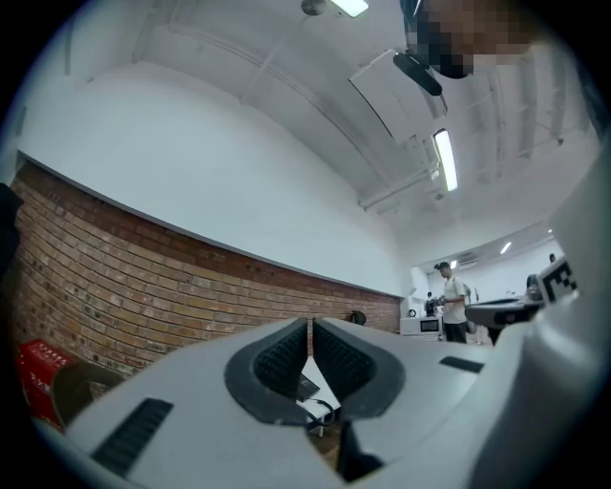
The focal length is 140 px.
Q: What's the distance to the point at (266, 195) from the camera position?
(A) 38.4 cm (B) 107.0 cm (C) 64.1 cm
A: B
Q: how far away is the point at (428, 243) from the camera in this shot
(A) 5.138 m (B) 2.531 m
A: B
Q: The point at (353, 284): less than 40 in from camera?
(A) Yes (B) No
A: B
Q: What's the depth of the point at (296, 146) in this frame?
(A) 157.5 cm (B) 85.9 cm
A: A
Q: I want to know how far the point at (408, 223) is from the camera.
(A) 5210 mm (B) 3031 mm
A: B
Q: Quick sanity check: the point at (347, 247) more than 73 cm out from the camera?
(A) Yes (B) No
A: A
